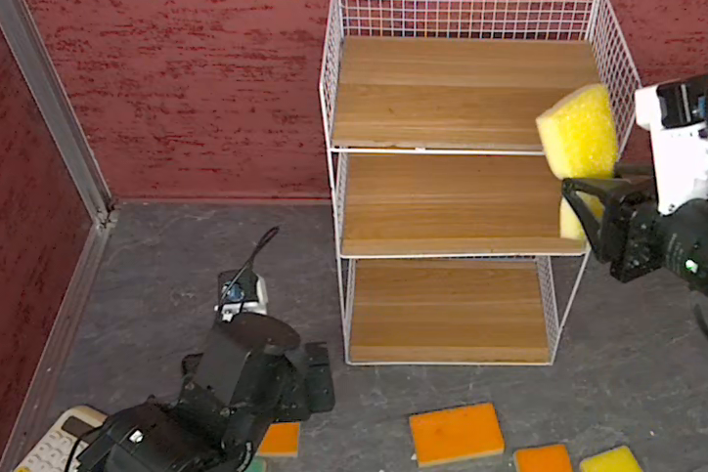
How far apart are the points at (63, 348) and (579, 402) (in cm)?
78.3
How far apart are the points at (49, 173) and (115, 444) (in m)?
0.781
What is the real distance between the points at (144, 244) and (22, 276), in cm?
20.2
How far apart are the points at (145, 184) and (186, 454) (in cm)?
87.6
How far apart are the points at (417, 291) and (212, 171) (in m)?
0.438
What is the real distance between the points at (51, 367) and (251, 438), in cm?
67.6
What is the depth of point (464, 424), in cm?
95.3
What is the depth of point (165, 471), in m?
0.480
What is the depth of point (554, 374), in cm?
102.8
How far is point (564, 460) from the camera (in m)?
0.931
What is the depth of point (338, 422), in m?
0.979
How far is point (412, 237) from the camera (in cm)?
86.3
